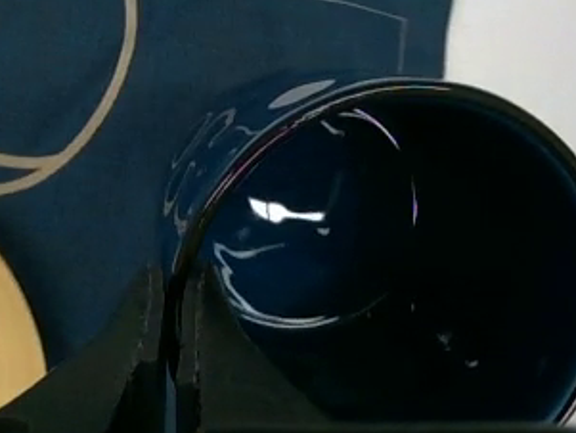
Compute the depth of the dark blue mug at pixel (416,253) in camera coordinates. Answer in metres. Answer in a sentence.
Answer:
The camera is 0.213 m from the dark blue mug at pixel (416,253).
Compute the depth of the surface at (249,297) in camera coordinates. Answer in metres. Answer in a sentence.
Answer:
The camera is 0.217 m from the surface at (249,297).
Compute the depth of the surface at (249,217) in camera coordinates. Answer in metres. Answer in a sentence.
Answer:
The camera is 0.217 m from the surface at (249,217).
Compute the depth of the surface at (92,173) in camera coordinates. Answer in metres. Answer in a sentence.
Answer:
The camera is 0.298 m from the surface at (92,173).
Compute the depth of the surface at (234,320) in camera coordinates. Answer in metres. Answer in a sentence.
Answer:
The camera is 0.110 m from the surface at (234,320).
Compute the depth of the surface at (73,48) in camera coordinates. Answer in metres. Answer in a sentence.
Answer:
The camera is 0.293 m from the surface at (73,48).
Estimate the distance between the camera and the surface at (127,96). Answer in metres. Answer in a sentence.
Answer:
Its depth is about 0.299 m.
